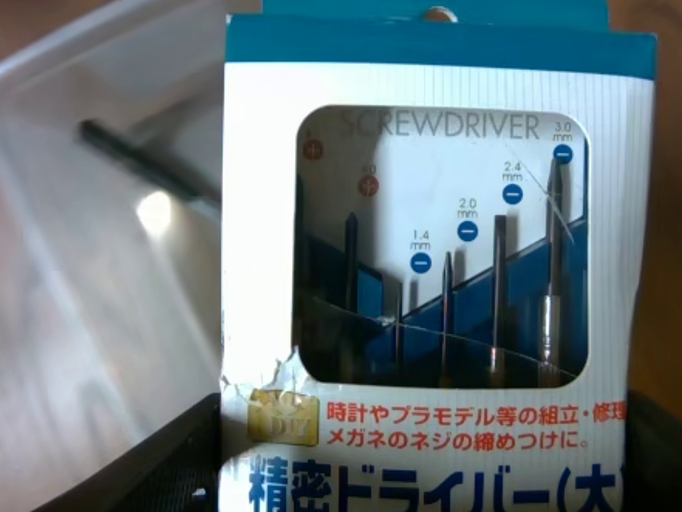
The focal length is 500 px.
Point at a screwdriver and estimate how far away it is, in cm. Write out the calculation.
Location: (554, 189)
Opposite edges: (548, 387), (553, 161)
Size in the image = sqrt((553 - 548)^2 + (387 - 161)^2) = 226 px
True size ≈ 3.8 cm
Depth = focal length * true size / size in the image = 500 * 3.8 / 226 = 8.4 cm
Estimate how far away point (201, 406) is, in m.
0.08
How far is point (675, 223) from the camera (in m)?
0.36
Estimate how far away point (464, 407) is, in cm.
8.1
